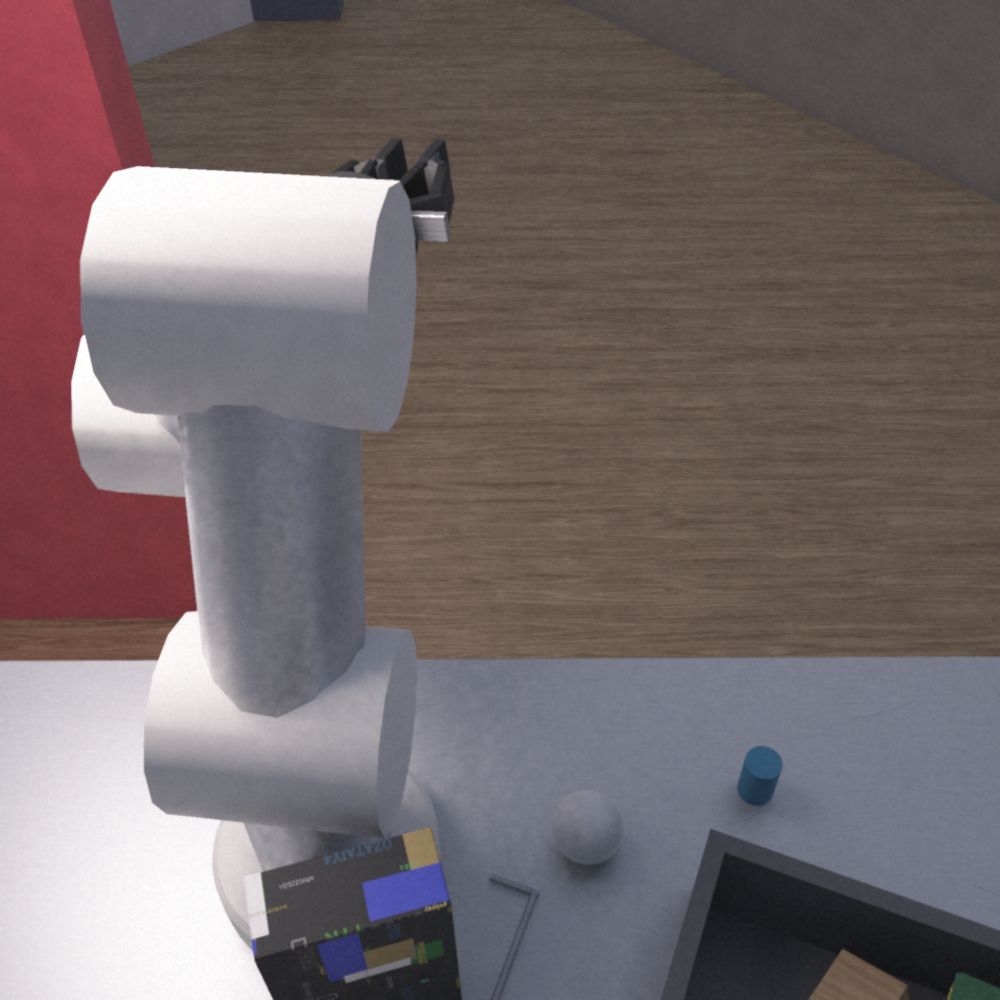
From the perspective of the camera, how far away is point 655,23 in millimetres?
3217

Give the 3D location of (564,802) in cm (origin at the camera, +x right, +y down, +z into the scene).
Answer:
(3.9, 18.1, 66.1)

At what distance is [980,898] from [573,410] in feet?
5.246

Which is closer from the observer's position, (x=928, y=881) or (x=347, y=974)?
(x=347, y=974)

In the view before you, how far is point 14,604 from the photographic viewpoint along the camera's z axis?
1829 mm

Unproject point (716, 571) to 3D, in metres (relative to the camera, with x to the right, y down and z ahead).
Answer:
(0.374, 0.123, 1.912)

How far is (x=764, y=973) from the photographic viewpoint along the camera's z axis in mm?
623

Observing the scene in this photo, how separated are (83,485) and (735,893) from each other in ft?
4.139

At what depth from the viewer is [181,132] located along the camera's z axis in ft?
9.662

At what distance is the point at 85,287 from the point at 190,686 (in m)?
0.191

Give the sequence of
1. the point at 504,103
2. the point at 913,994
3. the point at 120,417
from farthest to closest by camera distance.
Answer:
the point at 504,103
the point at 913,994
the point at 120,417

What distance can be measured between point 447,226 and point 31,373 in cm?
96.1

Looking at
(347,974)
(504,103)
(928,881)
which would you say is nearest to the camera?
(347,974)

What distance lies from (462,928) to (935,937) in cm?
25.9

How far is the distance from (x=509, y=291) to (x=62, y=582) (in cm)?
115.5

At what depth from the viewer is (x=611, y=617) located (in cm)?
184.9

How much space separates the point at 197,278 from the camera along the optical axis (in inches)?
16.08

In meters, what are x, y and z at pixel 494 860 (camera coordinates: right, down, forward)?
(-0.003, 0.219, 0.674)

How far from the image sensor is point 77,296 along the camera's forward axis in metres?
1.366

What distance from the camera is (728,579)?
190.0 centimetres

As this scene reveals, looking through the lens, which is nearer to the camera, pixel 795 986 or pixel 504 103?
pixel 795 986

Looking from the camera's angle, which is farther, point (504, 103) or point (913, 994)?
point (504, 103)

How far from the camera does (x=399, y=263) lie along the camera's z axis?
45.6 centimetres
